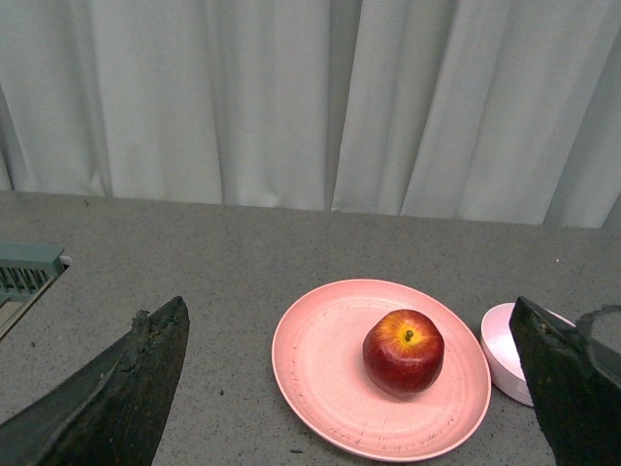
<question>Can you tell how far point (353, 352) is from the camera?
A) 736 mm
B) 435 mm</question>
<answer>B</answer>
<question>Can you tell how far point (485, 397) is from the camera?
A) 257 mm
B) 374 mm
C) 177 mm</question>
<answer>B</answer>
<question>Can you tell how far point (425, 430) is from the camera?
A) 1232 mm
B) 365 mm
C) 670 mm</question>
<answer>B</answer>
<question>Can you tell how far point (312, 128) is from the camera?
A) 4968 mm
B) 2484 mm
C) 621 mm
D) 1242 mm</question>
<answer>C</answer>
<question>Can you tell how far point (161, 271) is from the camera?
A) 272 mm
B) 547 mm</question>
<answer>B</answer>
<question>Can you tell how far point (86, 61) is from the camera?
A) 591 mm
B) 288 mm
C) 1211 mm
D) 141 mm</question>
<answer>A</answer>
